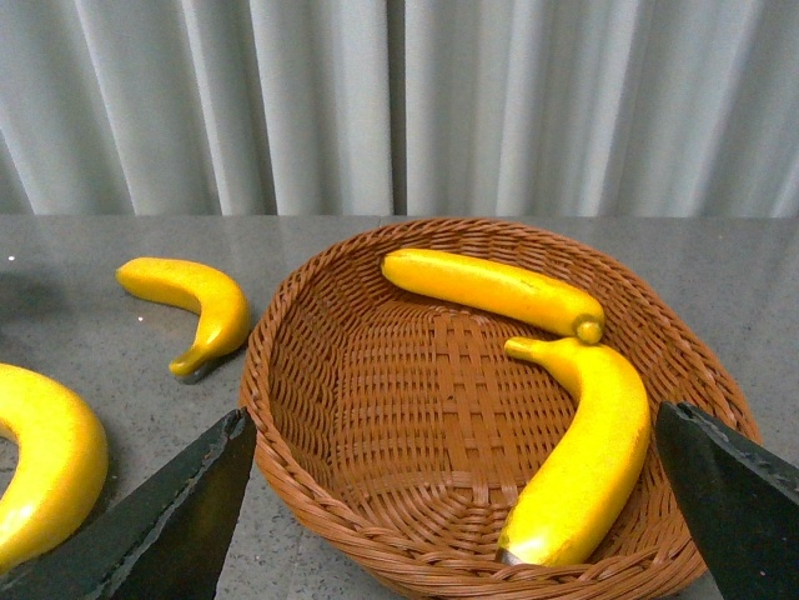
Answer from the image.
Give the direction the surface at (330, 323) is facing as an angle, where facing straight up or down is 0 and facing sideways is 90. 60 degrees
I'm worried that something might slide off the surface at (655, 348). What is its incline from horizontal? 66 degrees
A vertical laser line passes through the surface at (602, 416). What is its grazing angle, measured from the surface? 81 degrees
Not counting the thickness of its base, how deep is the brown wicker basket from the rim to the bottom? 0.058 metres
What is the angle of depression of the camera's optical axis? 29 degrees
